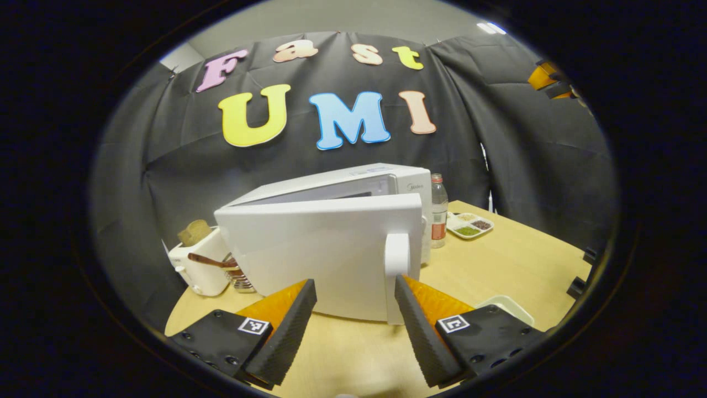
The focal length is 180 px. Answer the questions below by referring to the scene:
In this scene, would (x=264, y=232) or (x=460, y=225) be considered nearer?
(x=264, y=232)

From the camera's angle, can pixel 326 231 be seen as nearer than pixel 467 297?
Yes

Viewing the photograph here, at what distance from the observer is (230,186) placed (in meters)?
0.619

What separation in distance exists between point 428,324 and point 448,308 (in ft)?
0.073

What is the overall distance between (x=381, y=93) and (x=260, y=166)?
747mm

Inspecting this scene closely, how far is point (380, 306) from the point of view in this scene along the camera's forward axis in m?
0.215

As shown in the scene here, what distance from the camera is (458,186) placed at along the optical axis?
3.165 ft

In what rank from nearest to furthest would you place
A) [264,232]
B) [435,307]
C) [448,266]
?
[435,307] → [264,232] → [448,266]

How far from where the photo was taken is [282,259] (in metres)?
0.221

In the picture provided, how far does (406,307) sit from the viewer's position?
9.7cm

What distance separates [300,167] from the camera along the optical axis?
719mm

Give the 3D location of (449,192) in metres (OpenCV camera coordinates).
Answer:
(0.584, -0.065, 0.952)

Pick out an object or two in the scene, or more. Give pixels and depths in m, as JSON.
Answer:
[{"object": "microwave door", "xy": [320, 260], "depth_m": 0.201}]

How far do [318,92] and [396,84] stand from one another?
1.550 feet

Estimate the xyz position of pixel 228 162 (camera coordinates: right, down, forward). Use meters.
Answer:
(-0.532, -0.188, 0.603)

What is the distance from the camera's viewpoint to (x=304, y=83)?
2.165ft

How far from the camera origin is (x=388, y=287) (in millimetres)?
147

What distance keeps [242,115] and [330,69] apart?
1.745 ft
